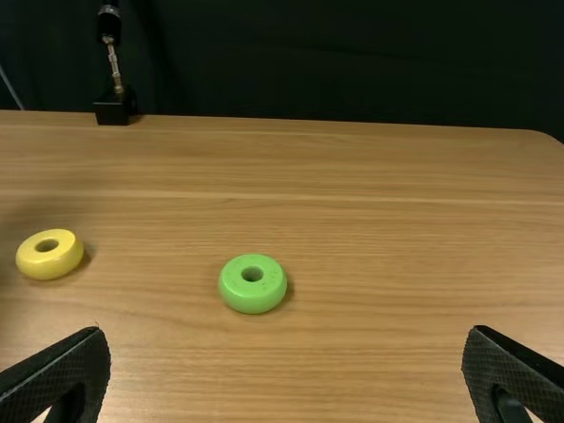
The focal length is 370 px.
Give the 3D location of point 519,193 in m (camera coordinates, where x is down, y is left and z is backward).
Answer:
(-0.022, -0.289, -0.445)

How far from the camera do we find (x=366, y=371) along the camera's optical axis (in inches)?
9.73

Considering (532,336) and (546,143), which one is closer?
(532,336)

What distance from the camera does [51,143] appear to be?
1.632 feet

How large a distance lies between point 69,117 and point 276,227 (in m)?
0.417

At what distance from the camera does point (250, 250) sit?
340mm

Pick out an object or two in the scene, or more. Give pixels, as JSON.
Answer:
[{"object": "light green ring", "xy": [253, 295]}]

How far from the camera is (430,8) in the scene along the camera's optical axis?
570mm

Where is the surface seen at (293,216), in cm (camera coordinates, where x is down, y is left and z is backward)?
(0.5, -1.2, -38.5)

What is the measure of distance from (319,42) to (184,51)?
229 mm

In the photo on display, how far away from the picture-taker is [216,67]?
2.090ft

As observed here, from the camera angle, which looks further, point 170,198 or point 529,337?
point 170,198

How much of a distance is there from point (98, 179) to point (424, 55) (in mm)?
533

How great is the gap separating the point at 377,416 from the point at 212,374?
0.350 feet

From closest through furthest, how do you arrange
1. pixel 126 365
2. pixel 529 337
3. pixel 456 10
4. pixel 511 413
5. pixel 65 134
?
1. pixel 511 413
2. pixel 126 365
3. pixel 529 337
4. pixel 65 134
5. pixel 456 10

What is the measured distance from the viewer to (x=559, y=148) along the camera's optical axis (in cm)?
55.6

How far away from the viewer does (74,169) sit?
44.3 centimetres

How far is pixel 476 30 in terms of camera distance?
584 millimetres
